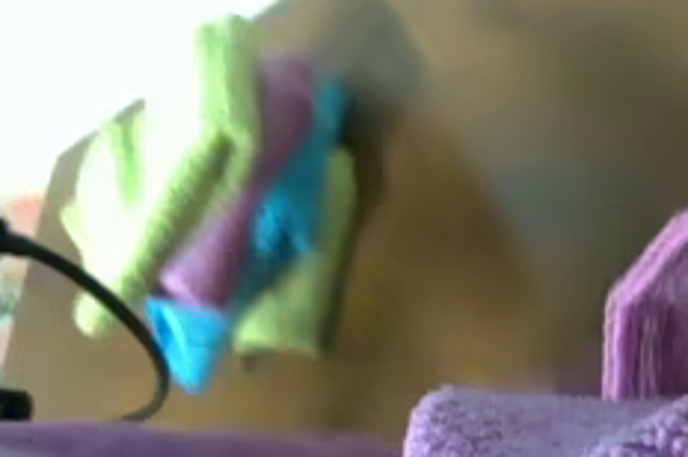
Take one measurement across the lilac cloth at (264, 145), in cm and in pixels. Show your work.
True size ≈ 14.5 cm
Edges: (189, 304), (305, 60)
Apparent size = √((305 - 189)² + (304 - 60)²) = 270 px
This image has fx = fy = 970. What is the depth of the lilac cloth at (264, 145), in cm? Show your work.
Depth = focal length × true size / apparent size = 970 × 14.5 / 270 = 52.1 cm
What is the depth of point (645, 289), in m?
0.140
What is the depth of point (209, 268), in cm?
48.6
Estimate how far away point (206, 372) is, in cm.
53.7
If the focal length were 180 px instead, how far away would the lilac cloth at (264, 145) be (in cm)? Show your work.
Depth = focal length × true size / apparent size = 180 × 14.5 / 270 = 9.7 cm
